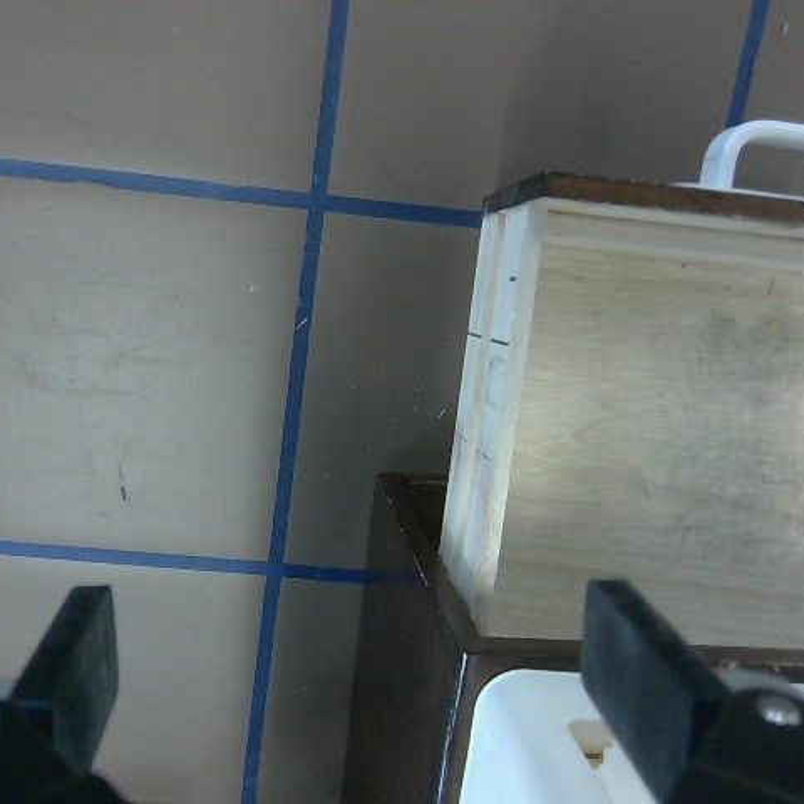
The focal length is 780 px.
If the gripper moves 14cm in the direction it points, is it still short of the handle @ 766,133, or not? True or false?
True
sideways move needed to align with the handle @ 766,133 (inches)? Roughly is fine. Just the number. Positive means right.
7
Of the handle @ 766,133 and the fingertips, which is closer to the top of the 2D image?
The handle @ 766,133
